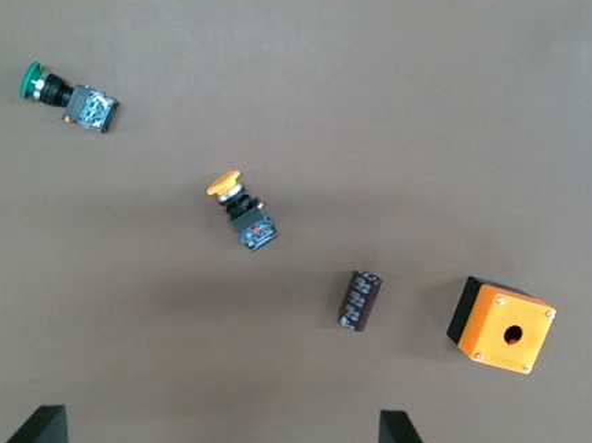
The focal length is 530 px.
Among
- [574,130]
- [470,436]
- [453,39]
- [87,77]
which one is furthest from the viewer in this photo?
[470,436]

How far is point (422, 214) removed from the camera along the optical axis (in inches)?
23.36

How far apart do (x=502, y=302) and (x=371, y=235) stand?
0.150 meters

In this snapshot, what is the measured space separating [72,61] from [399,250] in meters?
0.394

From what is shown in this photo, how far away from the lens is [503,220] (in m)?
0.609

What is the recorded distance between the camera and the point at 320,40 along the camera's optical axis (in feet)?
1.770

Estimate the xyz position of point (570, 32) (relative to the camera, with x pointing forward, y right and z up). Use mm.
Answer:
(575, 288, 199)

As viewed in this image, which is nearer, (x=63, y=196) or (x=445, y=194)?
(x=63, y=196)

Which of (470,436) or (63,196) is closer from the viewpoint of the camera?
(63,196)

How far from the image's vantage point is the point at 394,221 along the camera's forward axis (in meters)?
0.590

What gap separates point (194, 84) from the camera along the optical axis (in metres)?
0.530

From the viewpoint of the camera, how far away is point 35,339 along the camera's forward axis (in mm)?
559

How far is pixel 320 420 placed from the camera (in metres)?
0.628

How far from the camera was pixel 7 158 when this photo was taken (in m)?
0.518

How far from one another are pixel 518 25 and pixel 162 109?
0.377 meters

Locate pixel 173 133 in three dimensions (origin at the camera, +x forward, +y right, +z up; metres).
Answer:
(0.537, -0.125, 0.089)

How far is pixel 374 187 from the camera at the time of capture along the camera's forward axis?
579 millimetres

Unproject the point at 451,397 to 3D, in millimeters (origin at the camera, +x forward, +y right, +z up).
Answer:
(647, 186, -212)

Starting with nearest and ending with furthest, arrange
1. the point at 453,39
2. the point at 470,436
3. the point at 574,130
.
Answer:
the point at 453,39, the point at 574,130, the point at 470,436

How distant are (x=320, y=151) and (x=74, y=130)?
252 millimetres

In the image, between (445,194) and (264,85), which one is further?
(445,194)

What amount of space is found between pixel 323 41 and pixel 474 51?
0.160 meters

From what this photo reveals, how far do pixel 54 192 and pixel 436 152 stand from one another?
403 mm
